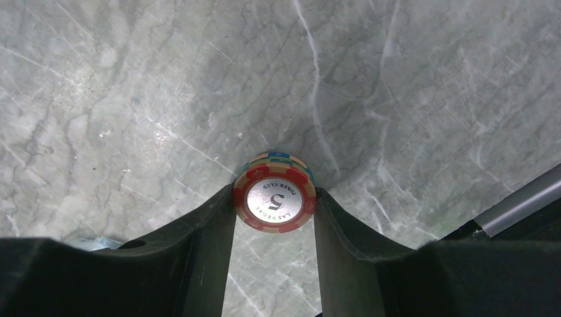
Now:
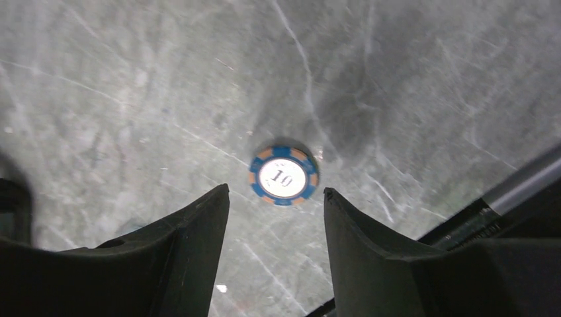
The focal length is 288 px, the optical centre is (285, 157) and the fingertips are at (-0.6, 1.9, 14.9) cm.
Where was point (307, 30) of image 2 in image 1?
[323, 21]
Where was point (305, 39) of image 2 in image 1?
[318, 32]
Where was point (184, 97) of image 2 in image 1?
[162, 85]
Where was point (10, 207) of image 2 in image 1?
out of view
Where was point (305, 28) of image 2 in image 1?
[320, 18]
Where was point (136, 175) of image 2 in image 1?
[89, 176]
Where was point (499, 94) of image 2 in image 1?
[510, 114]
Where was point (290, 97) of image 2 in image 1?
[292, 97]
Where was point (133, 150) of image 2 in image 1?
[88, 145]
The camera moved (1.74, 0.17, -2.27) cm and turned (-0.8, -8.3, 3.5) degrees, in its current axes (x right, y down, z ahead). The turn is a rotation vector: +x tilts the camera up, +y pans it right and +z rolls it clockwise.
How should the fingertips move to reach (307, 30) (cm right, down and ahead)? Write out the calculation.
Same point in image 1: (323, 21)
Lens distortion: small
Without the rotation = (323, 21) rotated by (0.8, 8.3, -3.5) degrees = (358, 9)
Shift in x = 358 − 307 = 51 px
Pixels from centre = 358 − 285 = 73 px
Depth = (focal length × move right − pixels from centre × move ahead) / shift = (288 × 1.74 − 73 × (-2.27)) / 51 = (501.12 − (-165.71)) / 51 = 666.83 / 51 = 13.1 cm
Right of the camera = (x − centre x) × depth / focal length = (307 − 285) × 13.1 / 288 = 1.0 cm
Down from the camera = (y − centre y) × depth / focal length = (30 − 157) × 13.1 / 288 = -5.8 cm
From the fingertips = (right, down, depth) − fingertips = (1.0, -5.8, 13.1) − (-0.6, 1.9, 14.9) = (1.6, -7.7, -1.8) cm
Between the fingers? no
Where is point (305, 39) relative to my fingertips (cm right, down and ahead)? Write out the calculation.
Same point in image 1: (318, 32)
Lens distortion: small
Without the rotation = (318, 32) rotated by (0.8, 8.3, -3.5) degrees = (353, 21)
Shift in x = 353 − 305 = 48 px
Pixels from centre = 353 − 285 = 68 px
Depth = (focal length × move right − pixels from centre × move ahead) / shift = (288 × 1.74 − 68 × (-2.27)) / 48 = (501.12 − (-154.36)) / 48 = 655.48 / 48 = 13.7 cm
Right of the camera = (x − centre x) × depth / focal length = (305 − 285) × 13.7 / 288 = 1.0 cm
Down from the camera = (y − centre y) × depth / focal length = (39 − 157) × 13.7 / 288 = -5.6 cm
From the fingertips = (right, down, depth) − fingertips = (1.0, -5.6, 13.7) − (-0.6, 1.9, 14.9) = (1.6, -7.5, -1.2) cm
Between the fingers? no
